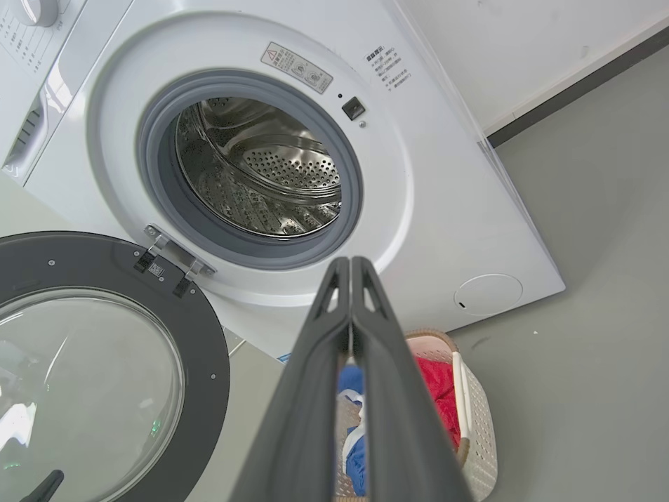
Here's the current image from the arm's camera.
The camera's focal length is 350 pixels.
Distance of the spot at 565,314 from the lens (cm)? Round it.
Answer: 58
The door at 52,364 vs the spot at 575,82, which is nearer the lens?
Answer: door at 52,364
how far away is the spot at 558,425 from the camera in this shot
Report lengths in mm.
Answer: 483
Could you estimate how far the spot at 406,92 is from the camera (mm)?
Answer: 389
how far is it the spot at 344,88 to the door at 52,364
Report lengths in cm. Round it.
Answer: 52
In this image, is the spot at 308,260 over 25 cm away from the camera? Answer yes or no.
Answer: Yes.
